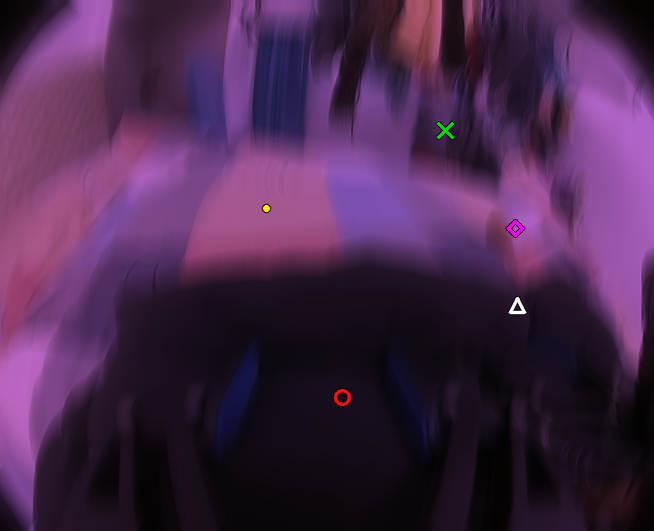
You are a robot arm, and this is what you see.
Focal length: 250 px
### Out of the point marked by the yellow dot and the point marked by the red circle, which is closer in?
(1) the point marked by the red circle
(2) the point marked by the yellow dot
1

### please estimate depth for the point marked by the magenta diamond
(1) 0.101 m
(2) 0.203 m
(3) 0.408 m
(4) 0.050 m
3

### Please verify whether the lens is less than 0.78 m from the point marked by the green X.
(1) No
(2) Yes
1

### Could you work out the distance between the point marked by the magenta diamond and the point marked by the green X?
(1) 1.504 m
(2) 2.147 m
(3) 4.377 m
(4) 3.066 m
1

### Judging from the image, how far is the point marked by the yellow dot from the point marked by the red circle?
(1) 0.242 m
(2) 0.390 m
2

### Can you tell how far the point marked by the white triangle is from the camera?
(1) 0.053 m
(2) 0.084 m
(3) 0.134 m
3

